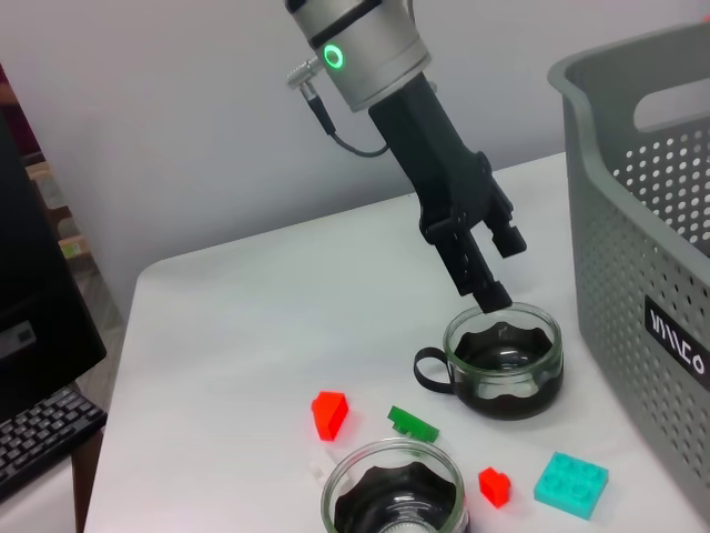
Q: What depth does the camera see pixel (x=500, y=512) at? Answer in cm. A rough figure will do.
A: 38 centimeters
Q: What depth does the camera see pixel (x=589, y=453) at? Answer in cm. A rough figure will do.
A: 41 centimeters
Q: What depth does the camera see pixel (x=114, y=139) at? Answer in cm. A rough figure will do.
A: 69 centimeters
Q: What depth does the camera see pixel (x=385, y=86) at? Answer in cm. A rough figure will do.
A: 38 centimeters
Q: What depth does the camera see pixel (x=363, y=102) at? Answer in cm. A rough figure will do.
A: 39 centimeters
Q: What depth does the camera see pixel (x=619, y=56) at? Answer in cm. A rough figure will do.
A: 43 centimeters
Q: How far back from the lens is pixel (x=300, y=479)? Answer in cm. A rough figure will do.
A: 44 centimeters
